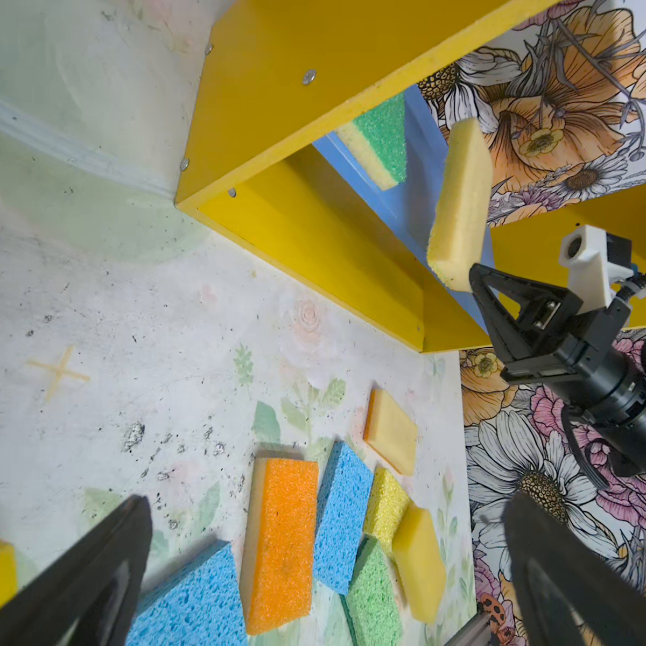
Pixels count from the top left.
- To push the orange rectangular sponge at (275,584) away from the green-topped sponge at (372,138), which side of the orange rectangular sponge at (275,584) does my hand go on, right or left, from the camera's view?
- Right
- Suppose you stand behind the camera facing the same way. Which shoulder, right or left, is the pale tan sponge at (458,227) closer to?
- Right
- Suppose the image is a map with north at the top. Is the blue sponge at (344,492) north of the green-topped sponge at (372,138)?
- No
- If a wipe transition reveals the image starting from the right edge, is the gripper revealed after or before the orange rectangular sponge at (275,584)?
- Before
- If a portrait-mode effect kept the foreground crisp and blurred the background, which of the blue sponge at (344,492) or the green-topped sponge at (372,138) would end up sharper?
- The green-topped sponge
